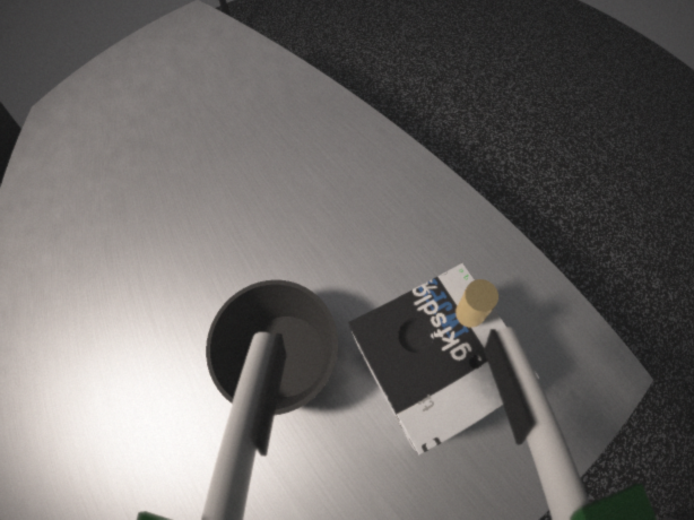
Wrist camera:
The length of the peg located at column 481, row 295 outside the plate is 2.8 cm.
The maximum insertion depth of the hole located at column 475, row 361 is 0.7 cm.
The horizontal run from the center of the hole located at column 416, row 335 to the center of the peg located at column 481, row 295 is 3.6 cm.
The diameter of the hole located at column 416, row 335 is 2.1 cm.
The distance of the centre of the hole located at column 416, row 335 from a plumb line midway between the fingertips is 3.0 cm.
